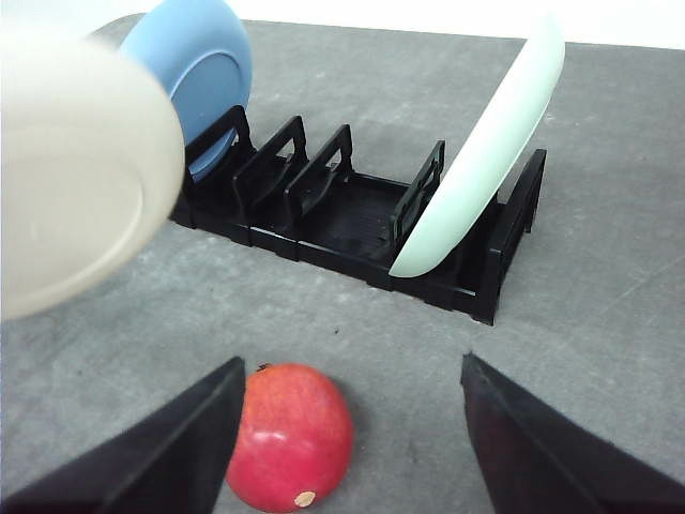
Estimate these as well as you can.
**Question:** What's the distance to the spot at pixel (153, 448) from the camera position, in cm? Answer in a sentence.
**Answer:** The z-distance from the camera to the spot at pixel (153, 448) is 8.1 centimeters.

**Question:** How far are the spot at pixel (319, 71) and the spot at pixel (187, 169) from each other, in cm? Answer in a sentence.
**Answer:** The real-world distance between the spot at pixel (319, 71) and the spot at pixel (187, 169) is approximately 30.8 centimeters.

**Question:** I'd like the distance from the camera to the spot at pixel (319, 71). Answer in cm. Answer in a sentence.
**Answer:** The depth of the spot at pixel (319, 71) is 67.7 centimeters.

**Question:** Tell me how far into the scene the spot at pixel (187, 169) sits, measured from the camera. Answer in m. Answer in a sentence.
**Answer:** The depth of the spot at pixel (187, 169) is 0.450 meters.

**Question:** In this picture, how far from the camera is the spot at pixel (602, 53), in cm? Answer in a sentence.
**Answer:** The distance from the camera to the spot at pixel (602, 53) is 60.5 centimeters.

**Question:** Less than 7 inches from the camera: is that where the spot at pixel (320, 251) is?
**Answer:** No.

